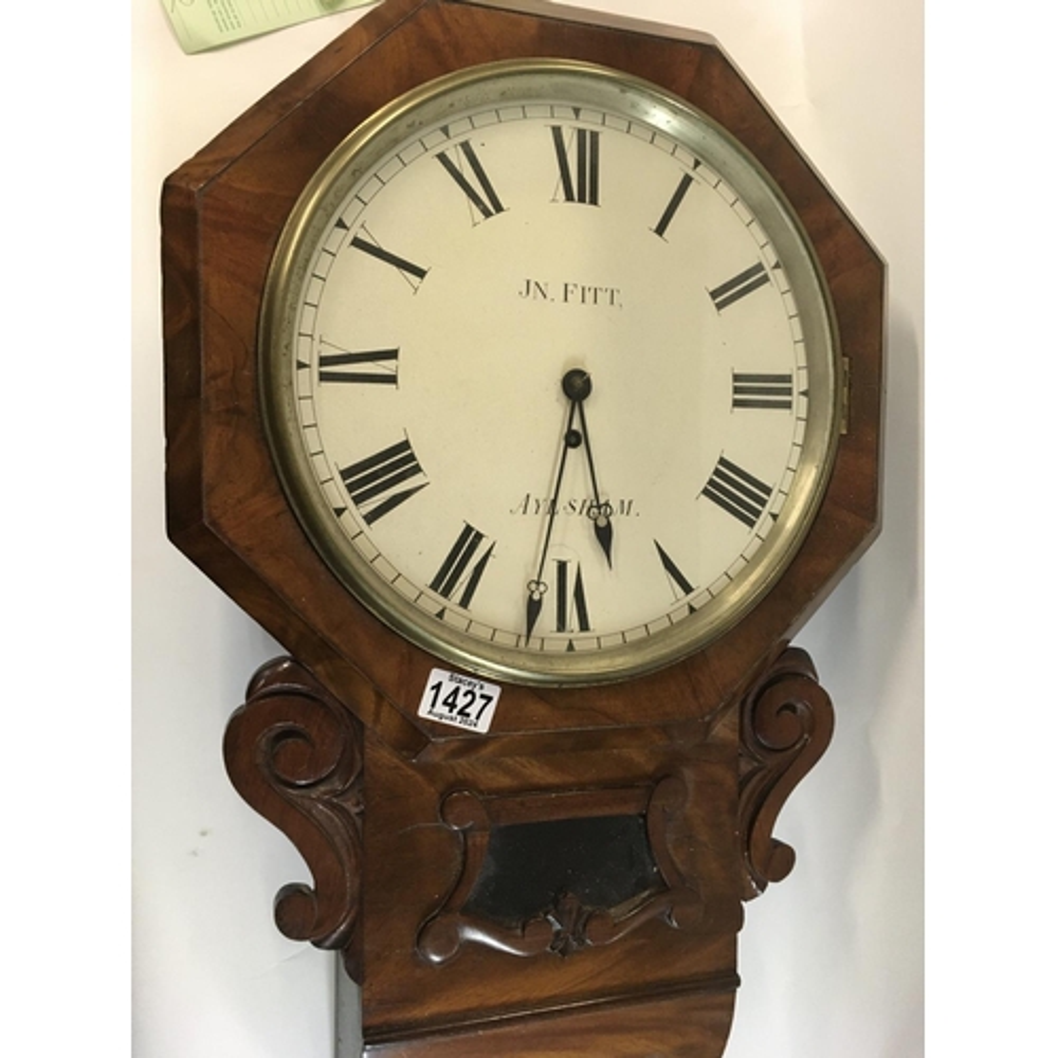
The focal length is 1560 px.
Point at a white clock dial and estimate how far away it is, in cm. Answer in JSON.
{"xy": [551, 375], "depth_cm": 84.4}
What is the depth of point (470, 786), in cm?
83.9
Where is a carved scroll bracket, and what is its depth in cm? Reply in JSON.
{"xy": [305, 794], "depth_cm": 82.3}
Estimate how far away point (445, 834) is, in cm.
83.8
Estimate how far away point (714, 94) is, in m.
0.873
